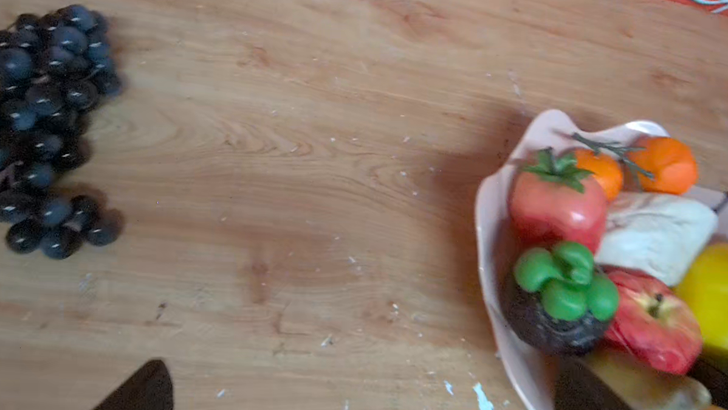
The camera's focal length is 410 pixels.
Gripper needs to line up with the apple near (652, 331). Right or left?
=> right
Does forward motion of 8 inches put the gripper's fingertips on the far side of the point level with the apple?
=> Yes
